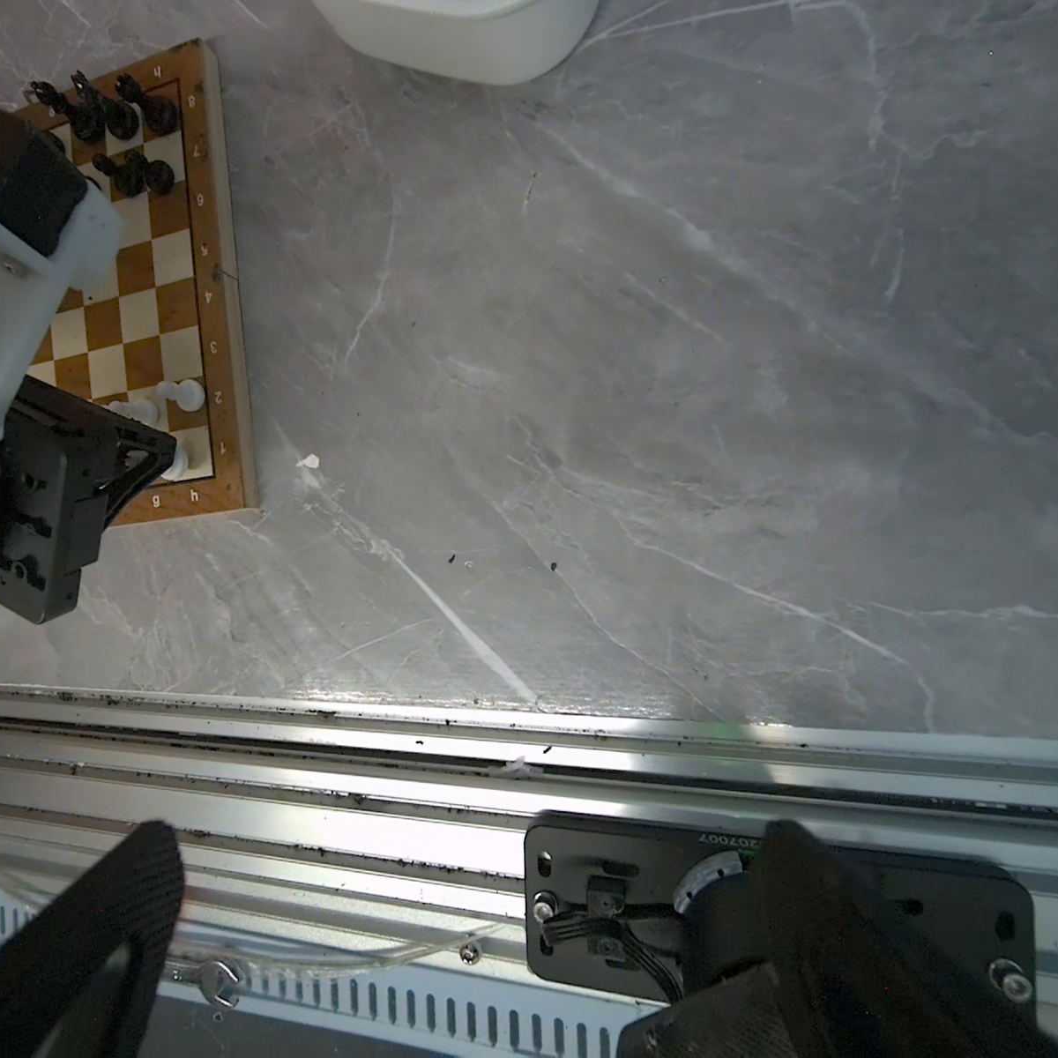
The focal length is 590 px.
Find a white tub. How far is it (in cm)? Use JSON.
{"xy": [495, 41], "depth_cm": 24.6}
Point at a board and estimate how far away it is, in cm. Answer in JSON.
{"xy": [153, 328], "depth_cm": 32.9}
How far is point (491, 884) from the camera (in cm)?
30.1
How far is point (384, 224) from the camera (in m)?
0.31
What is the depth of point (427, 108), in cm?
30.1
